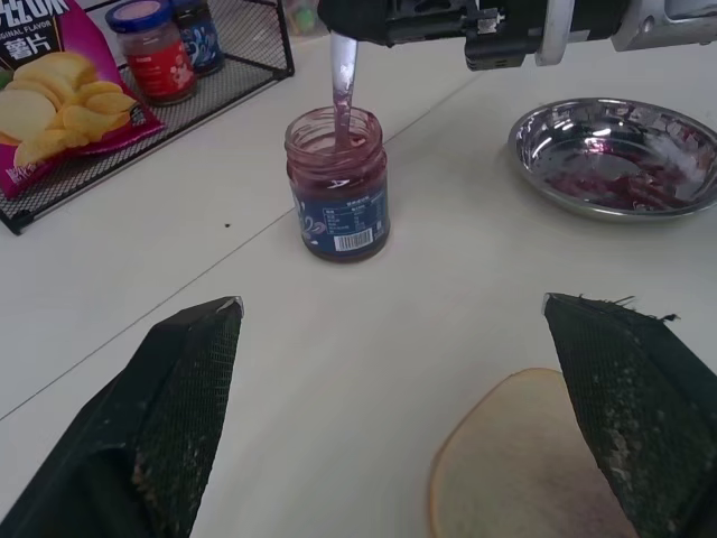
<question>Nearer to camera: point column 207, row 386, or point column 288, row 439?
[A] point column 207, row 386 [B] point column 288, row 439</question>
<answer>A</answer>
<question>Depth to the spoon at column 342, row 79, please.
[A] 11.3 centimeters [B] 24.0 centimeters</question>
<answer>B</answer>
<question>Verify: point column 553, row 140 has smaller depth from the camera than the jam at column 335, row 168.
[A] Yes [B] No</question>
<answer>B</answer>
<question>What's the distance from my viewpoint to point column 322, row 443?
[A] 88.6 centimeters [B] 42.8 centimeters [C] 20.6 centimeters</question>
<answer>C</answer>
<question>Tell me if point column 235, row 313 is nearer to the camera than 20 centimeters.
[A] Yes [B] No</question>
<answer>A</answer>
<question>How far off is point column 241, row 241 from whoever took this picture?
[A] 19.0 centimeters [B] 30.2 centimeters</question>
<answer>B</answer>
<question>Find the distance between point column 408, row 315 and the camera.
[A] 25.1 centimeters [B] 40.4 centimeters [C] 15.6 centimeters [D] 65.0 centimeters</question>
<answer>A</answer>
<question>Not the pixel distance, the real one: how far is point column 408, row 315 from the jam at column 335, row 168?
[A] 38.5 centimeters [B] 14.6 centimeters [C] 23.7 centimeters [D] 9.0 centimeters</question>
<answer>D</answer>
